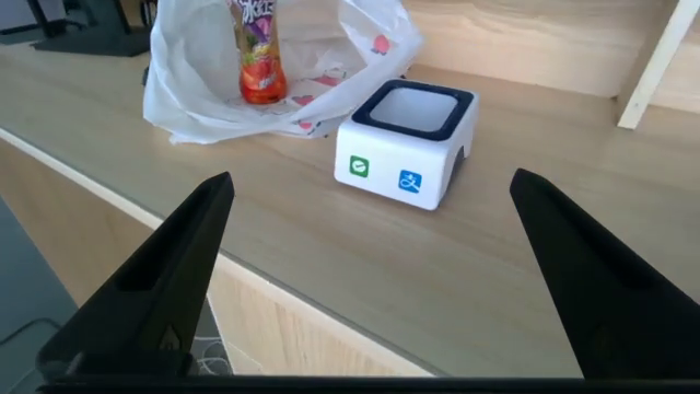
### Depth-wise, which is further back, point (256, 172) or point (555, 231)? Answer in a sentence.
In terms of distance to the camera, between point (256, 172) and point (555, 231) the larger belongs to point (256, 172).

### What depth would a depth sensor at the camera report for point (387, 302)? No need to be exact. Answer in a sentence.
Measured from the camera, point (387, 302) is 23 centimetres away.

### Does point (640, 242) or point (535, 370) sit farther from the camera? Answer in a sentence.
Looking at point (640, 242) and point (535, 370), the one further back is point (640, 242).

